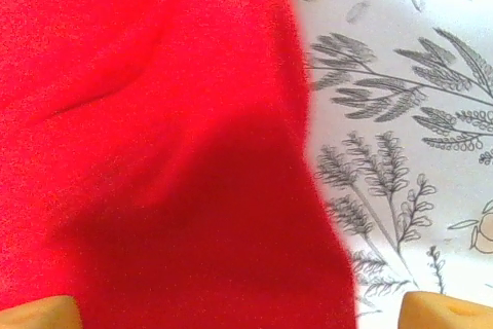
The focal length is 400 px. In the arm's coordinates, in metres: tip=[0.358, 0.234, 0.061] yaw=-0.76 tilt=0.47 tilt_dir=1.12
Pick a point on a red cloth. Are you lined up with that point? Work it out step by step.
Red cloth: pixel (105, 99)
Where the gripper would land: (254, 273)
Error right in the picture ≈ -0.045 m
Error up in the picture ≈ 0.056 m
Picture right, in the arm's axes = (cos(yaw), sin(yaw)) = (cos(-0.76), sin(-0.76)) = (0.725, -0.689)
Picture up, in the arm's axes = (-sin(yaw), cos(yaw)) = (0.689, 0.725)
Move = error right × picture right + error up × picture up = -0.045 × (0.725, -0.689) + 0.056 × (0.689, 0.725) = (0.006, 0.072) m
Target = tip + move = (0.358, 0.234) + (0.006, 0.072) = (0.364, 0.306) m
Distance to move = √(0.006² + 0.072²) = 0.072 m
Lined up (within 0.02 m)? 0.072 ≥ 0.02, so no
